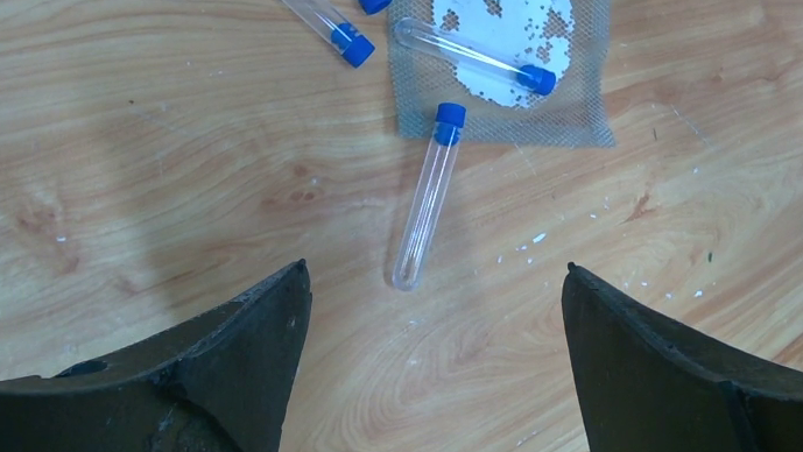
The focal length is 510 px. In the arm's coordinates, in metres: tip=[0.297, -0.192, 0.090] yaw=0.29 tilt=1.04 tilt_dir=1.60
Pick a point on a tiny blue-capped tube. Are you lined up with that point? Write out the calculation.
Tiny blue-capped tube: at (451, 114)
Spot straight below the gripper: (362, 269)
Offset right in the image ≈ 0.031 m
Offset up in the image ≈ 0.068 m
Image right, in the arm's axes = (cos(yaw), sin(yaw)) = (cos(0.29), sin(0.29)) = (0.958, 0.286)
Image up, in the arm's axes = (-sin(yaw), cos(yaw)) = (-0.286, 0.958)
Move = offset right × image right + offset up × image up = 0.031 × (0.958, 0.286) + 0.068 × (-0.286, 0.958) = (0.010, 0.074) m
New position = tip + move = (0.297, -0.192) + (0.010, 0.074) = (0.307, -0.118) m
Length of the move = √(0.010² + 0.074²) = 0.075 m
Lined up (within 0.02 m)? 0.075 ≥ 0.02, so no
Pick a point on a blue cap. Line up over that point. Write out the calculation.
Blue cap: at (354, 47)
Spot straight below the gripper: (362, 269)
Offset right in the image ≈ -0.010 m
Offset up in the image ≈ 0.095 m
Image right, in the arm's axes = (cos(yaw), sin(yaw)) = (cos(0.29), sin(0.29)) = (0.958, 0.286)
Image up, in the arm's axes = (-sin(yaw), cos(yaw)) = (-0.286, 0.958)
Move = offset right × image right + offset up × image up = -0.010 × (0.958, 0.286) + 0.095 × (-0.286, 0.958) = (-0.037, 0.088) m
New position = tip + move = (0.297, -0.192) + (-0.037, 0.088) = (0.260, -0.104) m
Length of the move = √((-0.037)² + 0.088²) = 0.095 m
Lined up already (within 0.02 m)? 0.095 ≥ 0.02, so no
